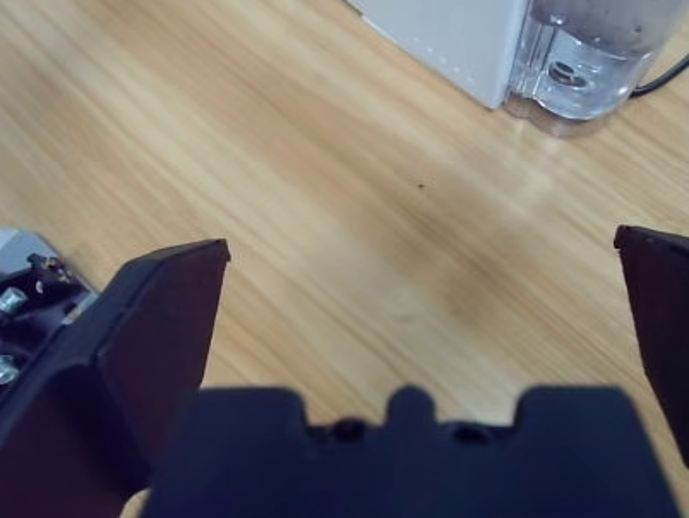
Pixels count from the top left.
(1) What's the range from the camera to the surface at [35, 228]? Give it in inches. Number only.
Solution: 15.0
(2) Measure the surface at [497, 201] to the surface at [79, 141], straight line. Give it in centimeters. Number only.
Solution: 30.2
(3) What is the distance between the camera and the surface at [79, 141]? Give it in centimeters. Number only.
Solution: 39.5
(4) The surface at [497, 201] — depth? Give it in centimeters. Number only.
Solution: 33.2
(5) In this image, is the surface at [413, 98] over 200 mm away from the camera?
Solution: yes
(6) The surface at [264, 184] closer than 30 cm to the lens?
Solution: no
